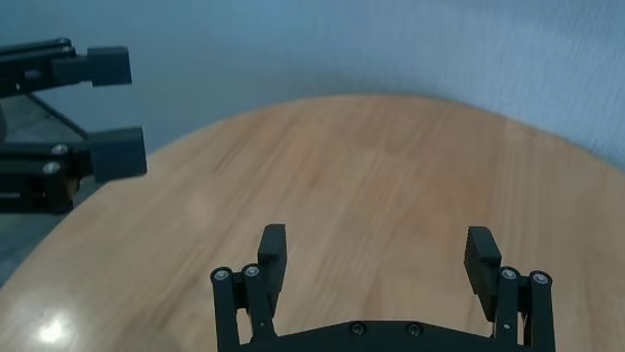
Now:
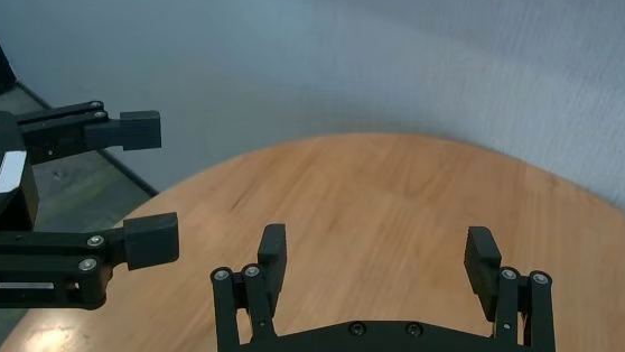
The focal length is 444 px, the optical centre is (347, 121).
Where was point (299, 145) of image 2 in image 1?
[281, 108]
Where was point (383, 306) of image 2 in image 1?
[365, 254]
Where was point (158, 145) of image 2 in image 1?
[128, 81]
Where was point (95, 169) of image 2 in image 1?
hidden
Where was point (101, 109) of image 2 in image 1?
[68, 44]
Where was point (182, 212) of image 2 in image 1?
[165, 175]
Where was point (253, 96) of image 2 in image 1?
[237, 69]
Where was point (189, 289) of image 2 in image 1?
[174, 246]
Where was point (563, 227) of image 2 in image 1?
[542, 174]
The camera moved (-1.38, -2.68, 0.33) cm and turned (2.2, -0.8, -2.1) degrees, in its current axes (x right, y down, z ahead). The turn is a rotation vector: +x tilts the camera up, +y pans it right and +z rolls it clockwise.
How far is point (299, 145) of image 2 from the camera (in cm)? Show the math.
Same point in image 1: (281, 108)
Lens distortion: small
Without the rotation = (281, 108) rotated by (-2.2, 0.8, 2.1) degrees = (288, 123)
Parallax in y = 123 - 145 = -22 px
Pixels from centre = 123 - 121 = 2 px
Depth = (focal length * move down - pixels from centre * move ahead) / parallax = (444 * (-2.68) - 2 * 0.33) / (-22) = (-1189.92 - 0.66) / (-22) = -1190.58 / (-22) = 54.1 cm
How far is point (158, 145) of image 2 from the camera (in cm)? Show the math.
Same point in image 1: (128, 81)
Lens distortion: small
Without the rotation = (128, 81) rotated by (-2.2, 0.8, 2.1) degrees = (138, 91)
Parallax in y = 91 - 145 = -54 px
Pixels from centre = 91 - 121 = -30 px
Depth = (focal length * move down - pixels from centre * move ahead) / parallax = (444 * (-2.68) - (-30) * 0.33) / (-54) = (-1189.92 - (-9.9)) / (-54) = -1180.02 / (-54) = 21.9 cm
